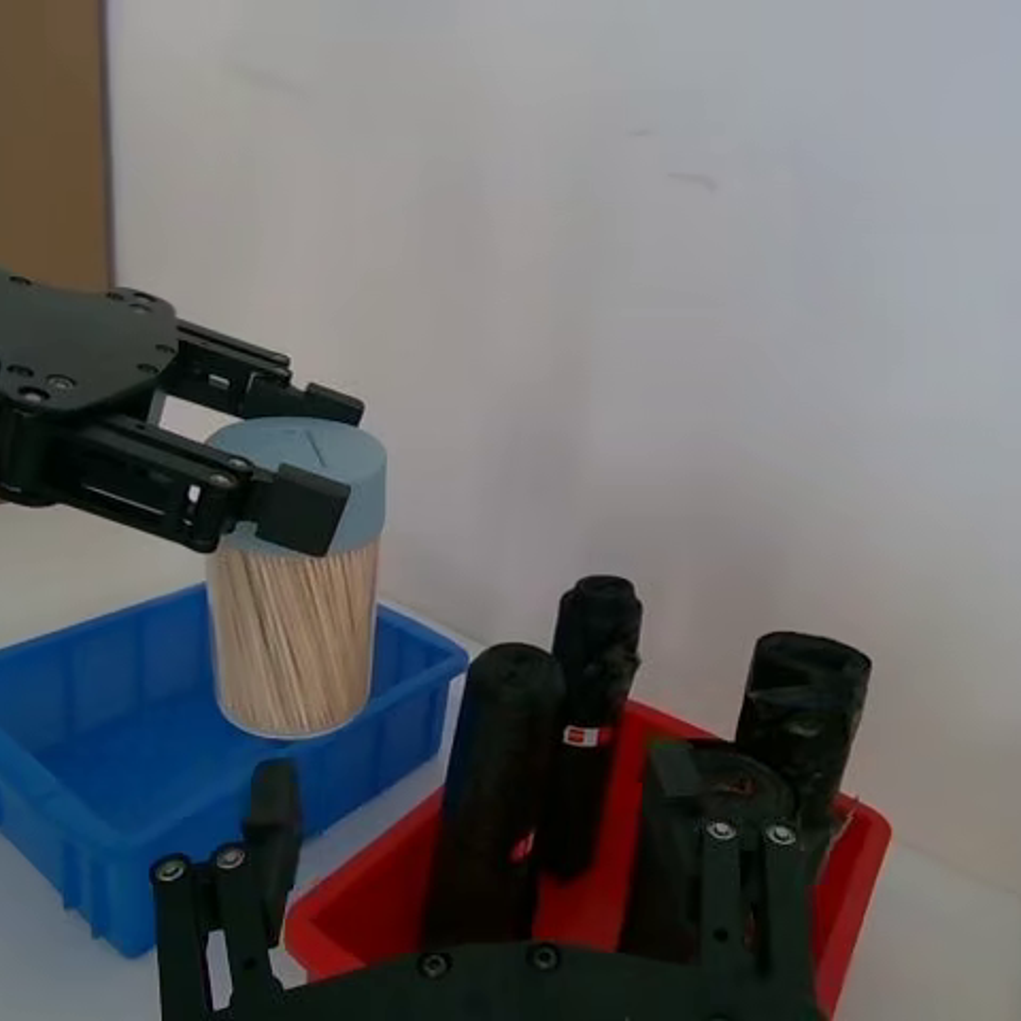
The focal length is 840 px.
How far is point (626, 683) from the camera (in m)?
0.391
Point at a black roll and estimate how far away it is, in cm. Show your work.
Pixel: (481, 892)
Edge pixels: (444, 792), (542, 804)
Size in pixels = sqrt((542 - 444)^2 + (804 - 792)^2) = 99 px
Actual size ≈ 3.7 cm
Depth = focal length * actual size / size in pixels = 840 * 3.7 / 99 = 31.4 cm
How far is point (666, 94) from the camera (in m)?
0.480
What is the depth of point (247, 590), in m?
0.214
